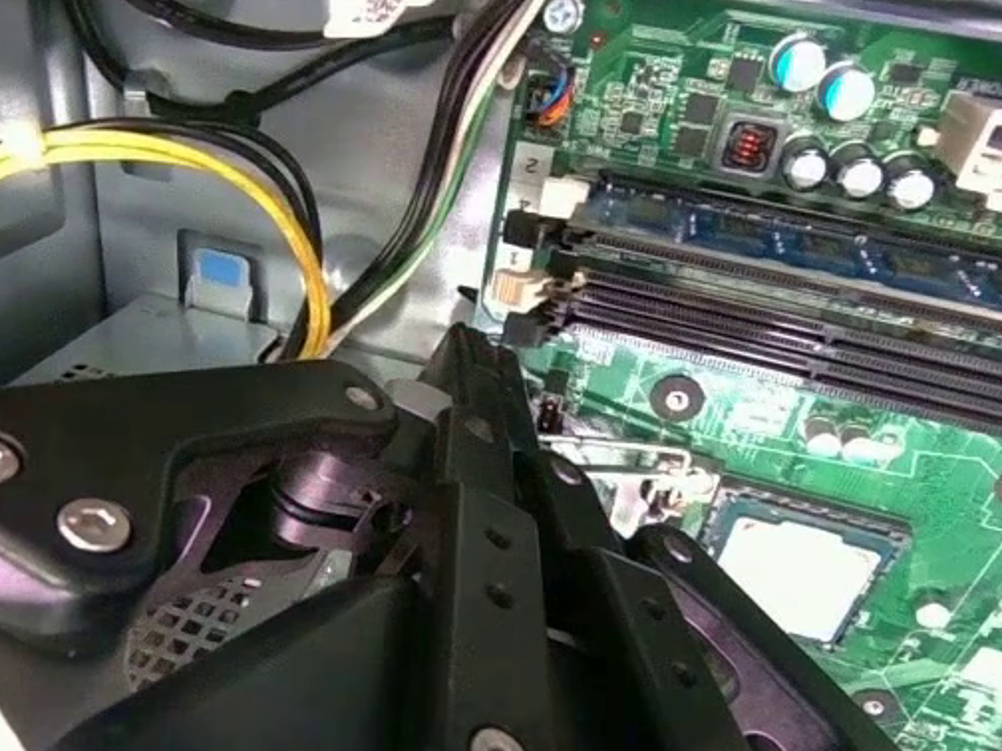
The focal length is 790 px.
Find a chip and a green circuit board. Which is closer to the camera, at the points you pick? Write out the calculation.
Chip: pixel (806, 555), depth ≈ 18.3 cm
Green circuit board: pixel (668, 66), depth ≈ 14.6 cm
Compare the depths: 14.6 < 18.3
Answer: green circuit board
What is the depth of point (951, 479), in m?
0.171
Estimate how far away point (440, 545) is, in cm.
8.8
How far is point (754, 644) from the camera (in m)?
0.105
